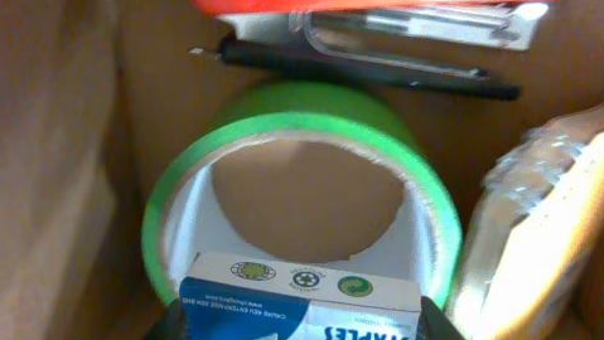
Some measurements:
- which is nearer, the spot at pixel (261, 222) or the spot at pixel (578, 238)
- The spot at pixel (578, 238)
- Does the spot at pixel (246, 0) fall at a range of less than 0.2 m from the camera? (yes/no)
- Yes
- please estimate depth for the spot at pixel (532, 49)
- About 0.133 m
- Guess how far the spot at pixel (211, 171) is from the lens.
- About 0.158 m
